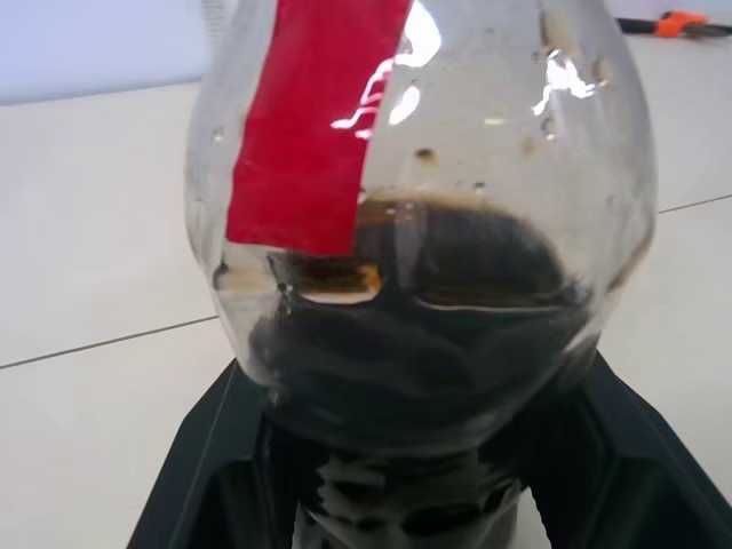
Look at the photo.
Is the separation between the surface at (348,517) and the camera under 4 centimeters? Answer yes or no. No
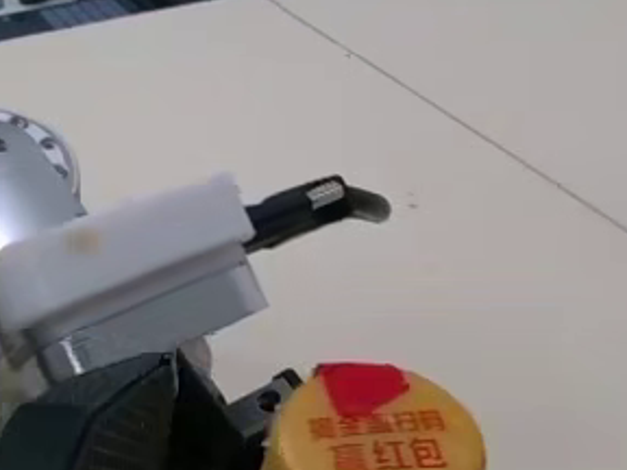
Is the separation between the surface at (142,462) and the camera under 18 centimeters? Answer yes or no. Yes
